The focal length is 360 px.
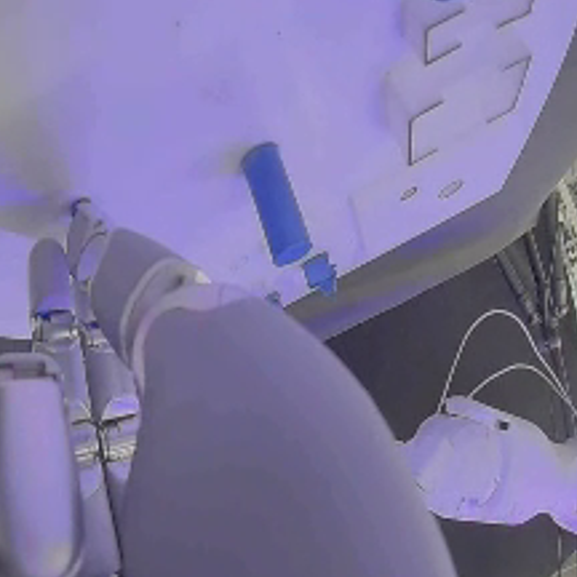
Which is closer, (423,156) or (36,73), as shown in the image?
(36,73)

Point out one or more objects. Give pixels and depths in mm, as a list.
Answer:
- blue peg (273,207): 138 mm

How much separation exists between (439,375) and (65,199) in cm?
77.1

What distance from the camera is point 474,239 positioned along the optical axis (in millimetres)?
524

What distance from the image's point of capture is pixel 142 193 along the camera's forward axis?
0.152 meters

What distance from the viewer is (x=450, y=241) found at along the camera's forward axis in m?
0.482

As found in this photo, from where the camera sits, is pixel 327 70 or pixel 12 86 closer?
pixel 12 86

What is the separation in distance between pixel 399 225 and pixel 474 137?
0.347 feet

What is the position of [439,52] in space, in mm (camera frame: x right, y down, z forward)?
(64, -76, 135)

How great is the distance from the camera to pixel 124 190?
0.144 metres

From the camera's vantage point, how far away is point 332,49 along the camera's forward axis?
13.1cm

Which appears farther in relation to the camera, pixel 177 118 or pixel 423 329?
pixel 423 329

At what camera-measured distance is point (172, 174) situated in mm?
151

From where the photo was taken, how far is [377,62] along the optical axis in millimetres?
147

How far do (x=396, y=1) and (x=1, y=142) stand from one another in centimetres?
14.5

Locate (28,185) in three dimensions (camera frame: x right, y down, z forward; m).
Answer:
(-0.096, -0.036, 0.112)

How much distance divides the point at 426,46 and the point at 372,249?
0.239 metres

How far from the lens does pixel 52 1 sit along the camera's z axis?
70mm
